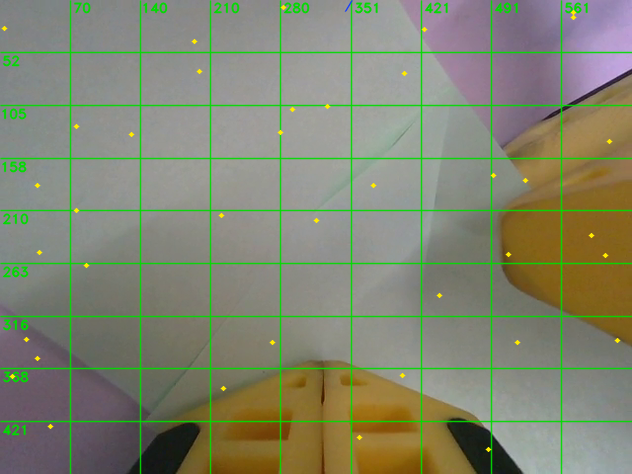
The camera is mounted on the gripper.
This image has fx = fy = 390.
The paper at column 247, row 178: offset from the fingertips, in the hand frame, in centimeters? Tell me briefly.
I'd say 1.5 cm left, 4.9 cm up and 0.5 cm forward.
